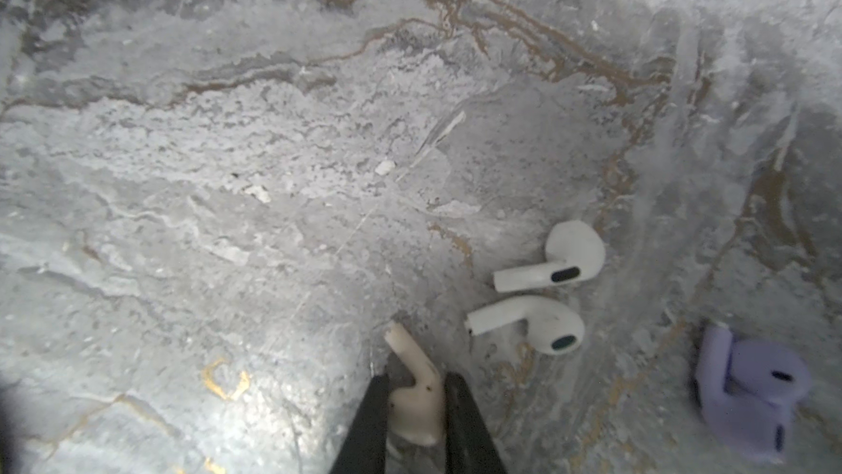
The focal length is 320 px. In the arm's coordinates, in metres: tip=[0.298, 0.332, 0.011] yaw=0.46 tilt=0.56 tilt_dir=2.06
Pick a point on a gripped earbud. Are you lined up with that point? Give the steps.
Gripped earbud: at (750, 423)
Spot straight below the gripper: (413, 387)
Error right in the image: about 0.092 m
Error up in the image: about -0.004 m
Image right, in the arm's axes = (cos(yaw), sin(yaw)) = (cos(0.46), sin(0.46)) = (0.896, 0.444)
Image up, in the arm's axes = (-sin(yaw), cos(yaw)) = (-0.444, 0.896)
Move = error right * image right + error up * image up = 0.092 * (0.896, 0.444) + (-0.004) * (-0.444, 0.896) = (0.084, 0.037) m
Goal = tip + move = (0.298, 0.332) + (0.084, 0.037) = (0.382, 0.369) m
Length of the move = sqrt(0.084^2 + 0.037^2) = 0.092 m
Lined up (within 0.02 m)? 0.092 >= 0.02, so no
